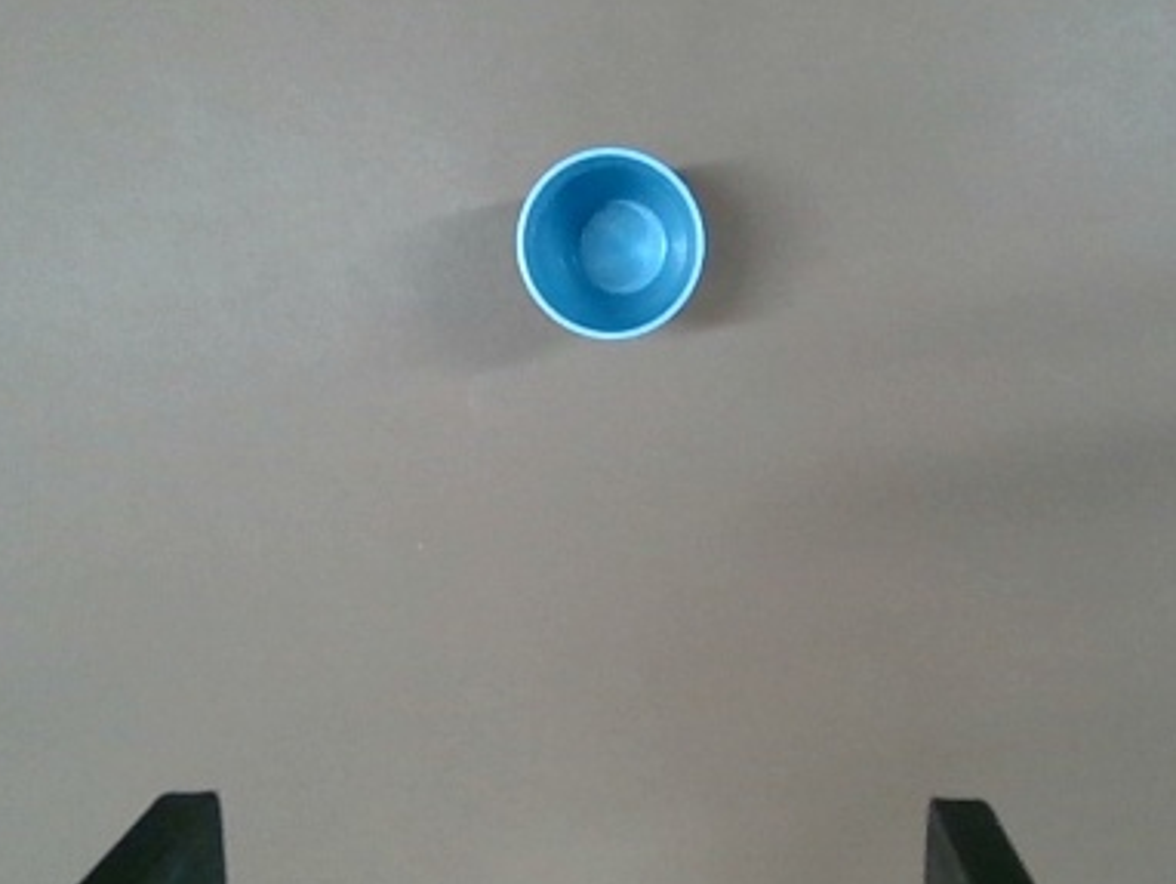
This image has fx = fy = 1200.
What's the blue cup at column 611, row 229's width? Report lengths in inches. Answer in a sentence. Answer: Width-wise, the blue cup at column 611, row 229 comes in at 3.2 in.
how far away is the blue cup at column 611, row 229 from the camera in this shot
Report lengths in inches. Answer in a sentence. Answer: Seen from the camera, the blue cup at column 611, row 229 lies at a depth of 22.4 in.
